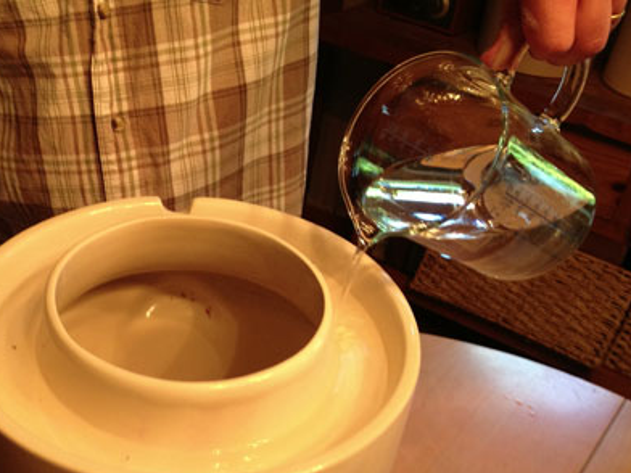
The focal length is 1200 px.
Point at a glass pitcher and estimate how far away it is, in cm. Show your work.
Location: (467, 168)
Edges: (351, 123), (593, 216)
Size in the image = sqrt((593 - 351)^2 + (216 - 123)^2) = 259 px
Real size: about 14.0 cm
Depth = focal length * real size / size in the image = 1200 * 14.0 / 259 = 64.9 cm
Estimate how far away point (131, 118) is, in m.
0.71
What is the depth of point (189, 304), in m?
0.60
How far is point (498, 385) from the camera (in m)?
0.74
